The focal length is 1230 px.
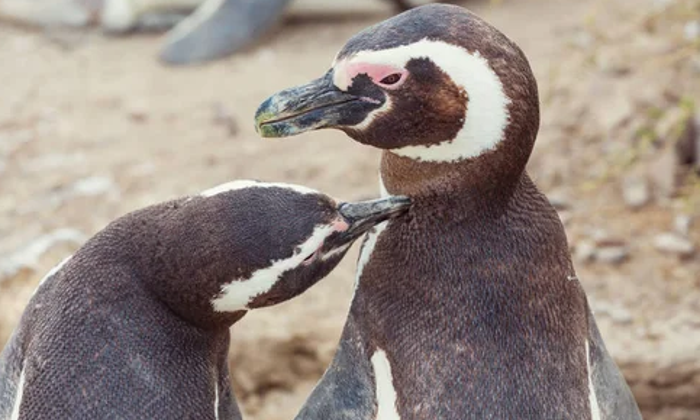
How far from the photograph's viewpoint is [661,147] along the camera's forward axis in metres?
4.41

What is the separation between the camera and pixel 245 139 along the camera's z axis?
15.9ft

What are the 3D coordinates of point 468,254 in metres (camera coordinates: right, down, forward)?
(0.23, 0.09, 2.38)

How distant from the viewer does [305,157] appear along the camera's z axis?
4617 mm

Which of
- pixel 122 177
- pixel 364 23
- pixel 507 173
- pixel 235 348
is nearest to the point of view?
pixel 507 173

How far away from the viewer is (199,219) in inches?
95.7

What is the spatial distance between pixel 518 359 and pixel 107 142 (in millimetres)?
2881

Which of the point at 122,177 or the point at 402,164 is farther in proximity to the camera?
the point at 122,177

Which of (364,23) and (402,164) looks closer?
(402,164)

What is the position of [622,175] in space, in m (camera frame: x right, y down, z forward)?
(0.96, -0.12, 4.35)

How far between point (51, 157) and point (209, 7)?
1499mm

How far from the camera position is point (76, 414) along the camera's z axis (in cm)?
234

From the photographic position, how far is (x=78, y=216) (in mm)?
4281

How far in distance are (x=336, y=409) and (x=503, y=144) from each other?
63 cm

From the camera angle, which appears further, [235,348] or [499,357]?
[235,348]

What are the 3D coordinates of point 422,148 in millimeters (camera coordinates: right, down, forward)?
(139, -118, 2358)

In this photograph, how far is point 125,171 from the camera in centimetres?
460

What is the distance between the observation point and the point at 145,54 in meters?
5.91

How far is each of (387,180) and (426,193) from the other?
6.1 inches

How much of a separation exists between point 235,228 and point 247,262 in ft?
0.23

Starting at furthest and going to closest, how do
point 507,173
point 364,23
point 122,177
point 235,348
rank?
point 364,23, point 122,177, point 235,348, point 507,173

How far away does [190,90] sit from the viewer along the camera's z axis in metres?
5.40

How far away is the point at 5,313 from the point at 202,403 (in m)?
1.57
